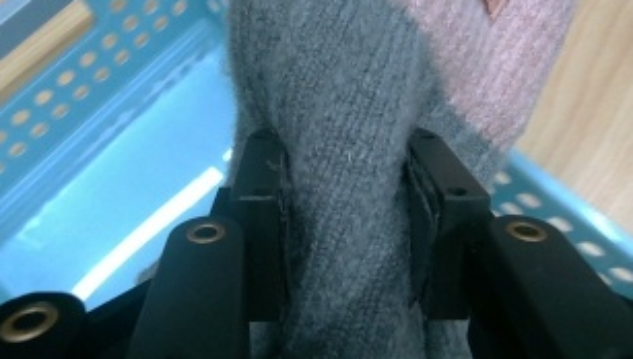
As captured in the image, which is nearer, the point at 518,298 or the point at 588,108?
the point at 518,298

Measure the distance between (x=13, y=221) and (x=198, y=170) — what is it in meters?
0.108

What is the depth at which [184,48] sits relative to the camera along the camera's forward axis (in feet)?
0.921

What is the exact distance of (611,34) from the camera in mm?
288

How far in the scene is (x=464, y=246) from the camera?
0.256ft

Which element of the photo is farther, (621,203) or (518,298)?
(621,203)

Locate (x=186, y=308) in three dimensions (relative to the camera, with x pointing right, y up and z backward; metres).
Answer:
(-0.017, -0.017, -0.058)

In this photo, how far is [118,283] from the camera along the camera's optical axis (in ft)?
0.793

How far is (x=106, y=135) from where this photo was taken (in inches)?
10.47

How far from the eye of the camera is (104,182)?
0.258 meters

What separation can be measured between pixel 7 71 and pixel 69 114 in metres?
0.050

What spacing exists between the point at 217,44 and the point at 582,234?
0.746 feet

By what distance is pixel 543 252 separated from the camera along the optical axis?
0.227ft

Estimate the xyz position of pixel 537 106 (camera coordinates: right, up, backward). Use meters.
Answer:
(0.135, 0.045, -0.274)

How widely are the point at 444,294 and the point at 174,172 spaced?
0.687 feet

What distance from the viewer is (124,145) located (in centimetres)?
26.5
